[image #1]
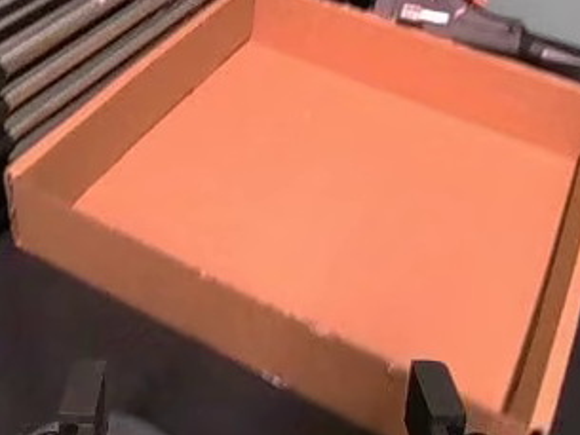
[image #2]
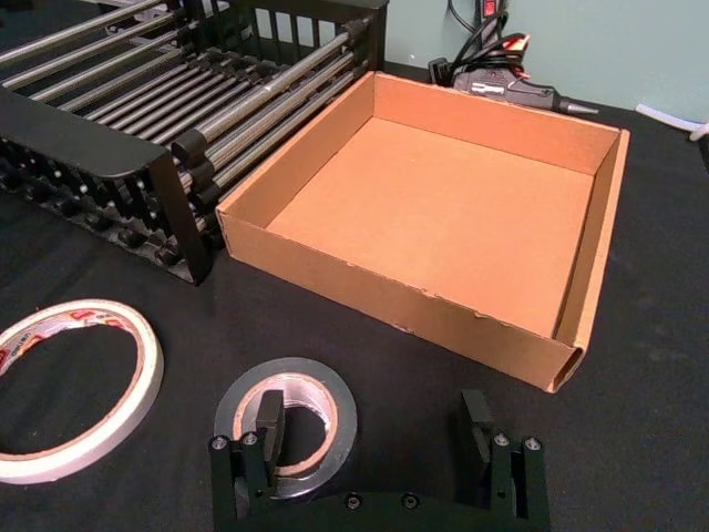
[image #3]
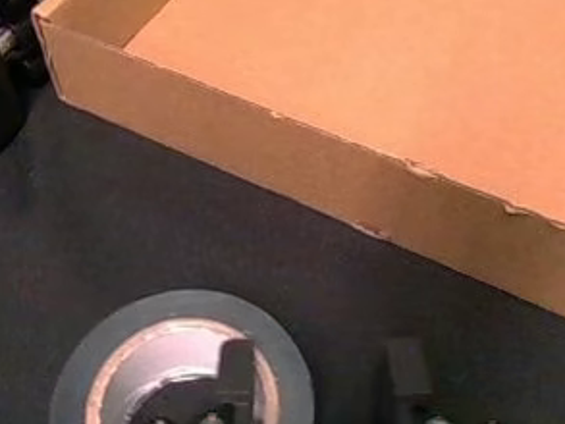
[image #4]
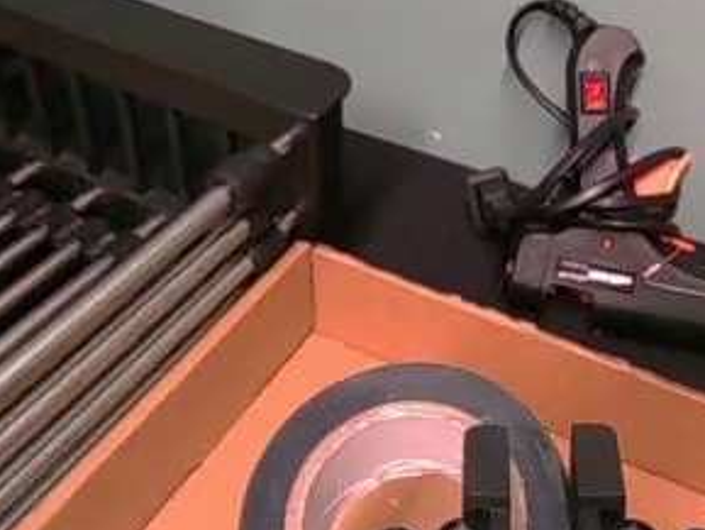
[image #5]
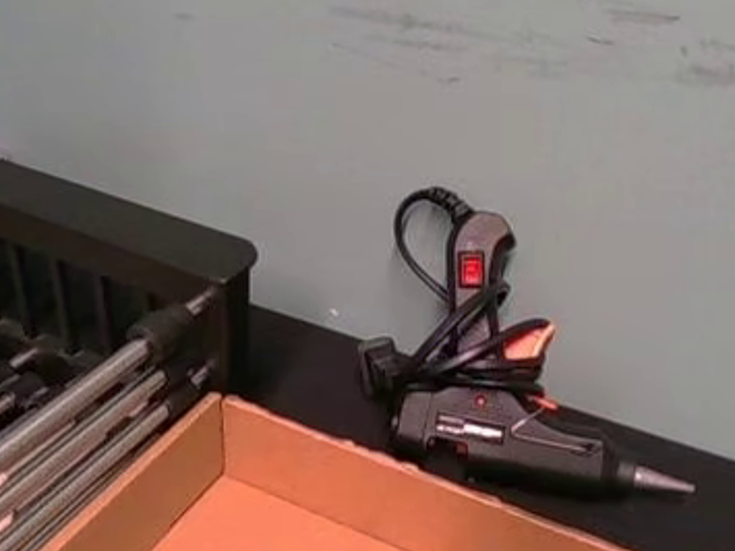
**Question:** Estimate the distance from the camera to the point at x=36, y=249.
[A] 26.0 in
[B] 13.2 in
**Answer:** [B] 13.2 in

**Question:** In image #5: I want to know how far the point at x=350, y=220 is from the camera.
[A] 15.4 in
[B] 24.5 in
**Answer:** [A] 15.4 in

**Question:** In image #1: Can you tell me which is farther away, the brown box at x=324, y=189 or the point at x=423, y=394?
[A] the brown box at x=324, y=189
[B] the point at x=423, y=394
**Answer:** [A] the brown box at x=324, y=189

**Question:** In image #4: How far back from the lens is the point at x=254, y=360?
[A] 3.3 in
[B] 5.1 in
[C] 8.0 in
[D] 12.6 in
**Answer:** [D] 12.6 in

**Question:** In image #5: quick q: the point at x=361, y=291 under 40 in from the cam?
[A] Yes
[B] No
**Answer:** [A] Yes

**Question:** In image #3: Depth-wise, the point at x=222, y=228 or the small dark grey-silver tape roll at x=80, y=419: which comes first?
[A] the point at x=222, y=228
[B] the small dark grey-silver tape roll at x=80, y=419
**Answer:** [B] the small dark grey-silver tape roll at x=80, y=419

